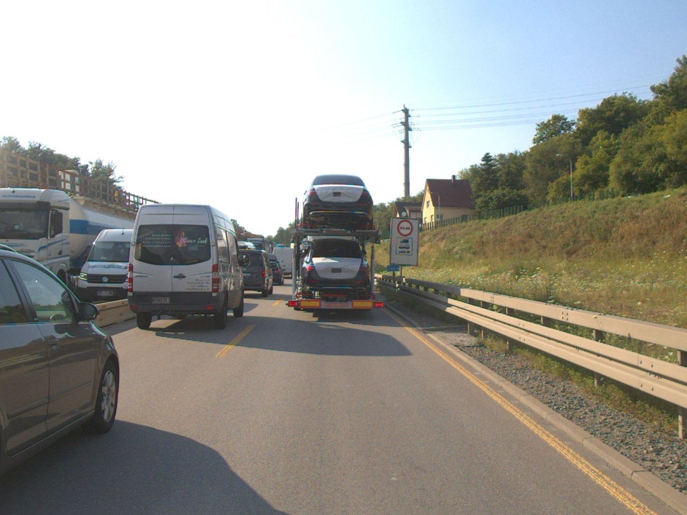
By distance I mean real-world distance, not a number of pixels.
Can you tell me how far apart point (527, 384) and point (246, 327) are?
9130mm

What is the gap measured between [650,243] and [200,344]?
115ft

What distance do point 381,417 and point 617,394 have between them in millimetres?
2574

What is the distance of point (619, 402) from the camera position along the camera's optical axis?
7629 mm

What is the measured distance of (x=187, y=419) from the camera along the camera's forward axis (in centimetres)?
715

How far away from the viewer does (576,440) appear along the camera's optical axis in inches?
250

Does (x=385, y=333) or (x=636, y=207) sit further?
(x=636, y=207)

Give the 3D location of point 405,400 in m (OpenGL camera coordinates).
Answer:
(0.69, -1.51, -8.23)

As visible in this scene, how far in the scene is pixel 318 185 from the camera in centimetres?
1896

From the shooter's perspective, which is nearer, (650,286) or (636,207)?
(650,286)

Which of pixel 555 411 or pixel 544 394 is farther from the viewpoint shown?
pixel 544 394

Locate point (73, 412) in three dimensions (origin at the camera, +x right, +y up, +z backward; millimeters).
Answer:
(-2018, -1102, -5522)

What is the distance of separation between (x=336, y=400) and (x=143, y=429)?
2.31m

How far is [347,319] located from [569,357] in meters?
11.1

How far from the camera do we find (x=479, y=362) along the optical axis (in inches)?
428

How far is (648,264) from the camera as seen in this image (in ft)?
115

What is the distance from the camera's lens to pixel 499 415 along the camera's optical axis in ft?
24.4

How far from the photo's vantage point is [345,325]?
1777cm

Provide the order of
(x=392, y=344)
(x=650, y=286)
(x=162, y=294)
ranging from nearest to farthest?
(x=392, y=344) < (x=162, y=294) < (x=650, y=286)

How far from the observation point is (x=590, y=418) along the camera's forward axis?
7.27 meters

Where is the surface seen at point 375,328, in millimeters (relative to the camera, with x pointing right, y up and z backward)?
(728, -1553, -17006)

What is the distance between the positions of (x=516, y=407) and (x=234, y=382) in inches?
137

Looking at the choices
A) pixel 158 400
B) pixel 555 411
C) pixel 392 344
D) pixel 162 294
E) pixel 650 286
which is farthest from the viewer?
pixel 650 286
